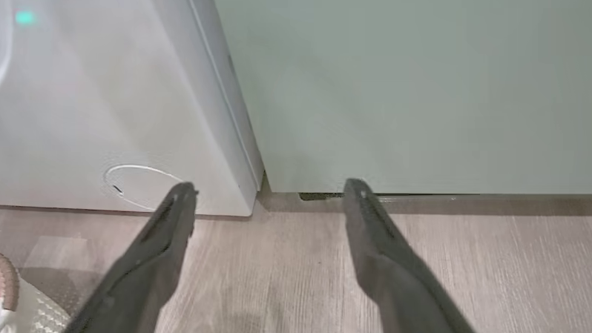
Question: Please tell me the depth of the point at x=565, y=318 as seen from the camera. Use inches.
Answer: 15.3 inches

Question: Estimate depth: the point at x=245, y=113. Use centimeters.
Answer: 34.0 centimeters

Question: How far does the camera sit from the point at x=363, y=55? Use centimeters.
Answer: 24.2 centimeters

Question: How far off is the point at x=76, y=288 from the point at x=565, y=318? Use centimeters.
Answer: 56.0 centimeters

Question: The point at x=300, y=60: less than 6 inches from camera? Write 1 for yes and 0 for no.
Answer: 0

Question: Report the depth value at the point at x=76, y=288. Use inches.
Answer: 18.2 inches

